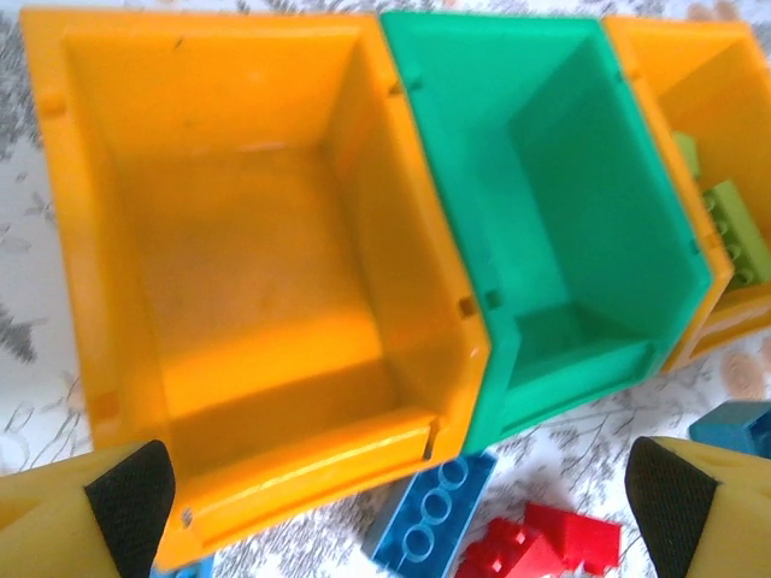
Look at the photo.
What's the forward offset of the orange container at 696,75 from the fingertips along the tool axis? 26.5 centimetres.
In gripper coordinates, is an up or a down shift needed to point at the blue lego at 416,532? Down.
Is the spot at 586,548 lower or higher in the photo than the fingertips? Lower.
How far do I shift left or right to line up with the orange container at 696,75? Right: 19.7 centimetres.
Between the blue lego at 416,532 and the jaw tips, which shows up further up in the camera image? The jaw tips.
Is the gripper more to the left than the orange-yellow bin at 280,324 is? No.
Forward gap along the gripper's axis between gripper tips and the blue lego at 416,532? 6.3 centimetres.
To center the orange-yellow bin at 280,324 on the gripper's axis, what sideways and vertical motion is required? Left: 5.3 centimetres / down: 3.8 centimetres.
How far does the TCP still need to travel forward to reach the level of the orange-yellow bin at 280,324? 12.0 centimetres.
